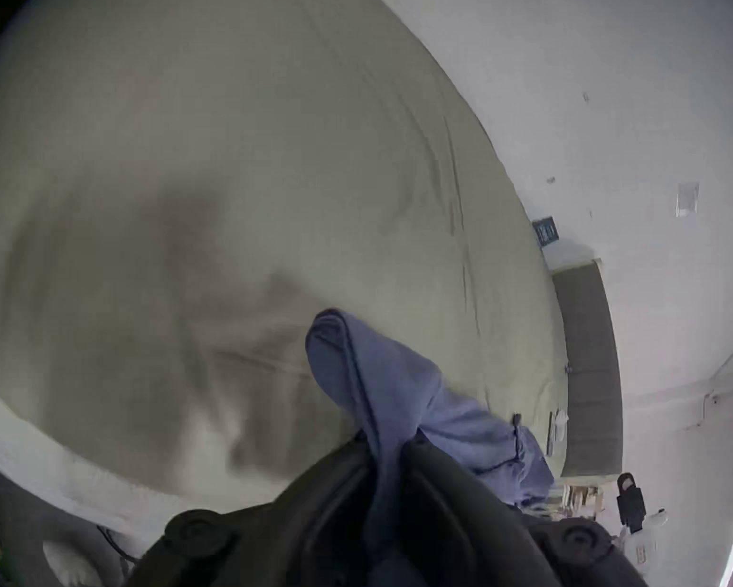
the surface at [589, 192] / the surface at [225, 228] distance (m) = 1.458
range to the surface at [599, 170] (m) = 0.823
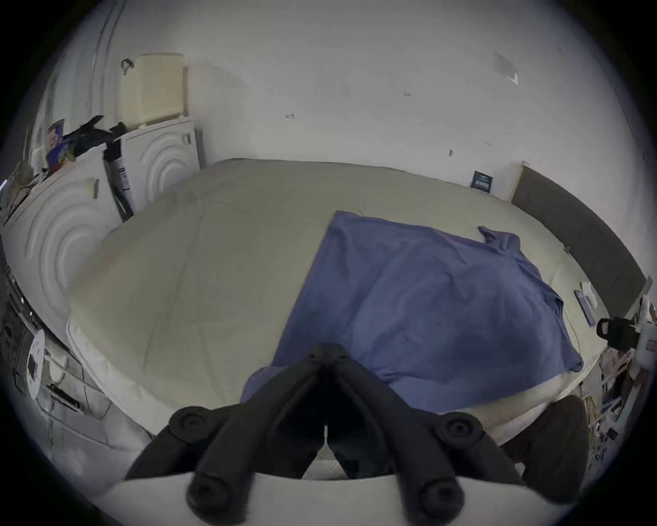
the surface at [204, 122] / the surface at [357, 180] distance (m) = 1.104
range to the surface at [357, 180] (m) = 0.730
